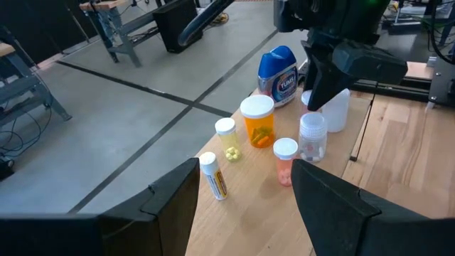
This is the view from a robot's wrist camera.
(1) Tell me the horizontal and vertical moves to align the end effector with the blue-capped bottle located at x=277, y=74. [cm] Use a full sentence.
Solution: Centering the claw on the blue-capped bottle located at x=277, y=74 means moving it 6.4 cm to the right and 1.5 cm up.
(2) How far must I translate sideways so my jaws align with the pink bottle located at x=285, y=146? [cm] Use a full sentence.
Solution: Measured left/right from the fingertips, the pink bottle located at x=285, y=146 sits 5.2 cm to the right.
(3) How much further along its pointing direction must the tool tip go to reach the level of the pink bottle located at x=285, y=146? [cm] Use a full sentence.
Solution: Moving straight along its axis, the tool tip reaches the level of the pink bottle located at x=285, y=146 after 13.7 cm.
